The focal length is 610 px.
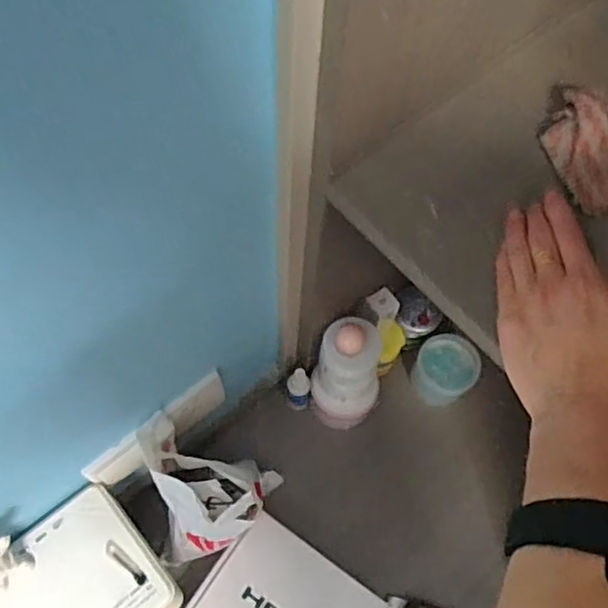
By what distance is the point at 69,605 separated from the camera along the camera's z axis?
590mm

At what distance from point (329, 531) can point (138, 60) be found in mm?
616

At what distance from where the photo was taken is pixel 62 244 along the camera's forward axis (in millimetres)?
665

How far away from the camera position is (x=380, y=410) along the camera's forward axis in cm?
84.9

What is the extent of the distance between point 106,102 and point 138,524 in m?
0.47

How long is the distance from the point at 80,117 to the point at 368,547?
2.053ft

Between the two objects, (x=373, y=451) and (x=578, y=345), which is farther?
(x=373, y=451)

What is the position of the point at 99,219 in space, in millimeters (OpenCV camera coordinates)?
(-229, -95, 682)

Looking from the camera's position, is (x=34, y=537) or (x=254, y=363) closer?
(x=34, y=537)

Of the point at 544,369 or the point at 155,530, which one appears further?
the point at 155,530

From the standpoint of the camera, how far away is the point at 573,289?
0.36 metres

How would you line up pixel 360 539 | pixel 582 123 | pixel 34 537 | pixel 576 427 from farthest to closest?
pixel 360 539
pixel 34 537
pixel 582 123
pixel 576 427

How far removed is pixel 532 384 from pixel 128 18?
52.3 cm

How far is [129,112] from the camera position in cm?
65.6

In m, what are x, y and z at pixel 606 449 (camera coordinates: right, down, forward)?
(0.158, 0.076, 0.319)

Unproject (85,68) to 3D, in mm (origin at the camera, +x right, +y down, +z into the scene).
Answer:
(-218, -235, 610)

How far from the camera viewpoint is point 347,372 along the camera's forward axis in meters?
0.72

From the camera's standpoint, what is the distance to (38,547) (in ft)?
2.01

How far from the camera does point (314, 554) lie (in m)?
0.71

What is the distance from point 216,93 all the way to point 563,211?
1.415ft

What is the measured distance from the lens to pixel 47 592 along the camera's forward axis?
1.954 feet

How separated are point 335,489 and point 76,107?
0.57 metres

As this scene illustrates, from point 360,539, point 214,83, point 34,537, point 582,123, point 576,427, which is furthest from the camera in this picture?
point 360,539
